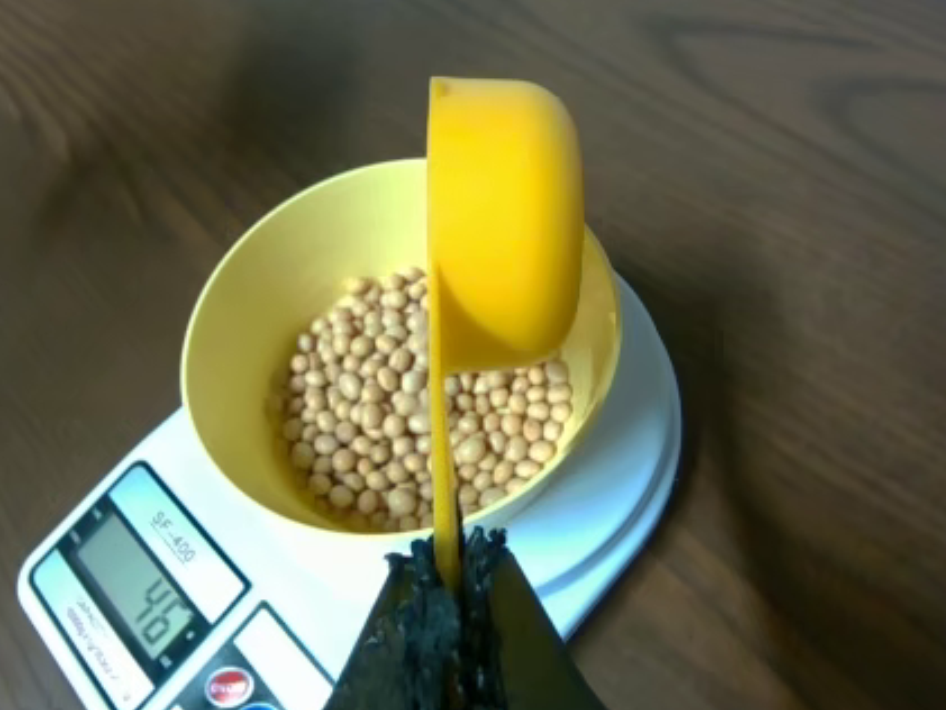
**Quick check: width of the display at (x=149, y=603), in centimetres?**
1.9 centimetres.

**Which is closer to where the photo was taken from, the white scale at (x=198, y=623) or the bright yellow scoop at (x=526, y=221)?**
The bright yellow scoop.

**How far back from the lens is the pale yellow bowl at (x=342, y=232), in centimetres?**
23.6 centimetres.

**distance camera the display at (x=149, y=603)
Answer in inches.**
9.2 inches.

